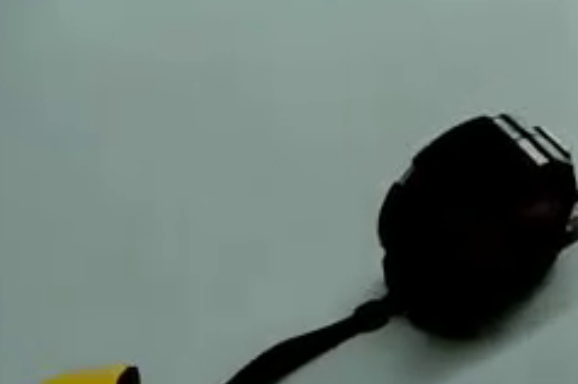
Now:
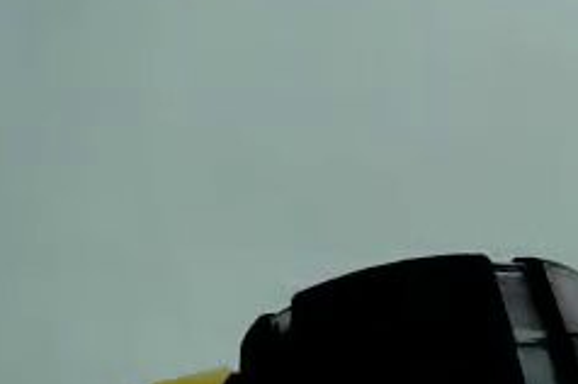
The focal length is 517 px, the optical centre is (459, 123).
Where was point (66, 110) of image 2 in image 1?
[142, 172]
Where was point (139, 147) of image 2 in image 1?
[220, 175]
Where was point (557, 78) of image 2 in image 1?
[475, 48]
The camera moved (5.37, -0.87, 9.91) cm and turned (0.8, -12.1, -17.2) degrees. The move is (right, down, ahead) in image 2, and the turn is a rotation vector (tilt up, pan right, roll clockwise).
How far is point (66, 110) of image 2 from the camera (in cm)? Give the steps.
Match in image 1: (142, 172)
Lens distortion: too large to triangulate
Depth ≈ 18.4 cm
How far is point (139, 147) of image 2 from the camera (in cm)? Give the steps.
Match in image 1: (220, 175)
Lens distortion: too large to triangulate
Depth ≈ 18.2 cm
